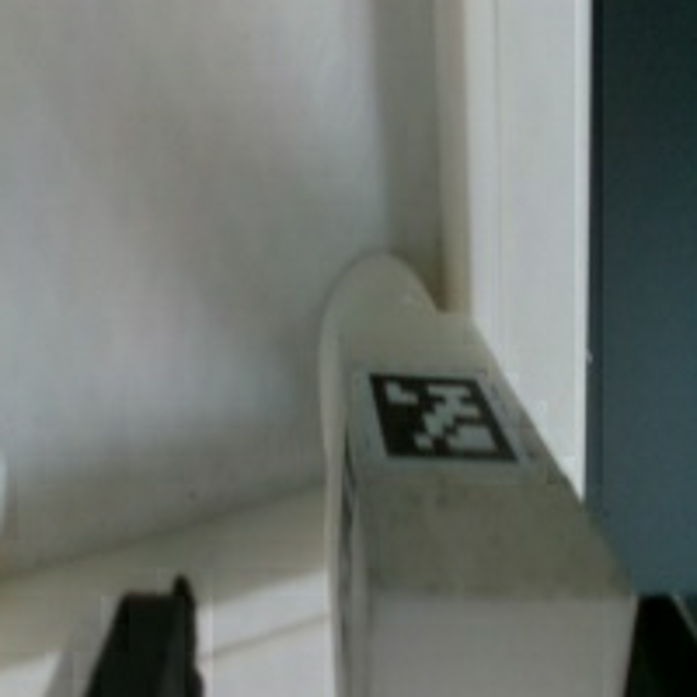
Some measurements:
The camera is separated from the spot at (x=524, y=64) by 11.3 cm.
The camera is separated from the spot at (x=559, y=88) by 11.4 cm.
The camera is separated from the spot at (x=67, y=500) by 14.4 cm.
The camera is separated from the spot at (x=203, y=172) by 13.4 cm.
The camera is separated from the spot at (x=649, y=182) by 15.2 cm.
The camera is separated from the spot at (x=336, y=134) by 13.5 cm.
